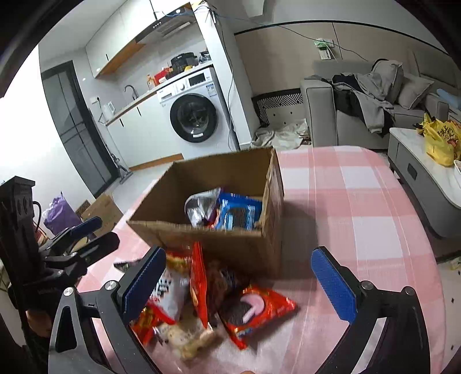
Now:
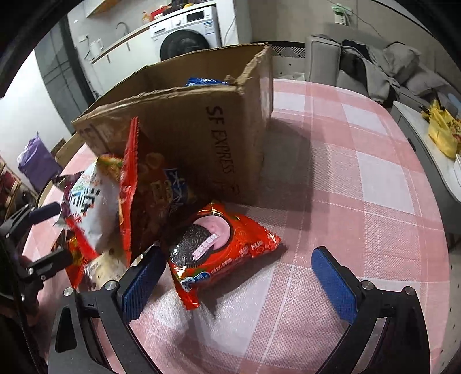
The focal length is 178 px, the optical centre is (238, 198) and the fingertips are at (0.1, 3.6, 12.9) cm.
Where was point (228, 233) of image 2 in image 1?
[262, 305]
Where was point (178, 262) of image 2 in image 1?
[234, 324]
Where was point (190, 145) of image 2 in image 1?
[234, 256]
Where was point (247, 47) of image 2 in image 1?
[257, 150]
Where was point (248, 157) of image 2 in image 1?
[273, 258]
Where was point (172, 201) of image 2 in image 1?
[227, 289]
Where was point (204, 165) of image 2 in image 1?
[244, 262]
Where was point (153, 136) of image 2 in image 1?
[208, 250]
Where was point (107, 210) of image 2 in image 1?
[178, 293]
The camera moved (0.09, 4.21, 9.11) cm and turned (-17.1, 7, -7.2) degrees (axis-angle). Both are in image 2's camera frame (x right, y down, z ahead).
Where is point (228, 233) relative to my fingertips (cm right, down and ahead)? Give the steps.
In image 1: (262, 305)
Lens distortion: too large to triangulate
Depth by eye ≈ 12.9 cm
Right of the camera = (x − centre x) × depth / focal length = (228 − 238) × 12.9 / 178 = -0.7 cm
Down from the camera = (y − centre y) × depth / focal length = (233 − 198) × 12.9 / 178 = 2.5 cm
Offset = (right, down, depth) − fingertips = (-0.7, 2.5, 12.9) − (0.1, 3.6, 12.9) = (-0.8, -1.1, 0.0) cm
If I closed now, would that point be between the fingertips? maybe
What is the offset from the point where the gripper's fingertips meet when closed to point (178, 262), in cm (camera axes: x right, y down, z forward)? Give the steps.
In image 1: (234, 324)
Lens distortion: too large to triangulate
Depth by eye ≈ 11.4 cm
Right of the camera ≈ -4.3 cm
Down from the camera ≈ 4.5 cm
Offset = (right, down, depth) − fingertips = (-4.3, 4.5, 11.4) − (0.1, 3.6, 12.9) = (-4.4, 0.9, -1.5) cm
If I closed now, would that point be between the fingertips? maybe
